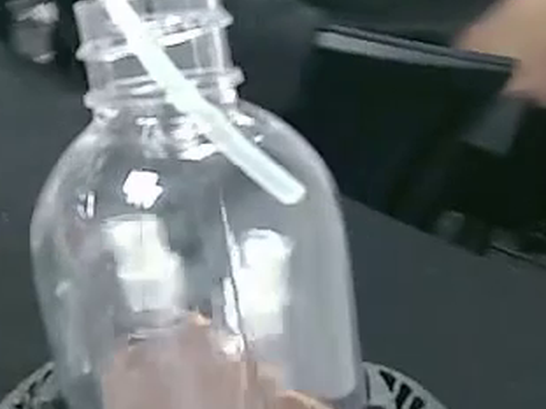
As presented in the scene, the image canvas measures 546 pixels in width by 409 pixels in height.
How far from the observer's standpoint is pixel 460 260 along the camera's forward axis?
20.31 inches

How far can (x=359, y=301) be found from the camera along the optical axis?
47.2 centimetres

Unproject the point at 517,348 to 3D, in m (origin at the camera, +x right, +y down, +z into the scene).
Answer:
(0.140, 0.083, 0.459)

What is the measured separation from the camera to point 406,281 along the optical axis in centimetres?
49.2

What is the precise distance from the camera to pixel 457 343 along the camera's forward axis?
0.455 metres

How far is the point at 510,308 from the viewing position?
1.596 feet

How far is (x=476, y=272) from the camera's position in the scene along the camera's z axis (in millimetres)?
508

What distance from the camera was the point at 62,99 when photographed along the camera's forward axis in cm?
60.9

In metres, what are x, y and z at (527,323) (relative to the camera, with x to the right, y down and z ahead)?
(0.151, 0.071, 0.477)

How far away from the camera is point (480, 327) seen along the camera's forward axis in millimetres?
468

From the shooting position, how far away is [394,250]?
515 mm
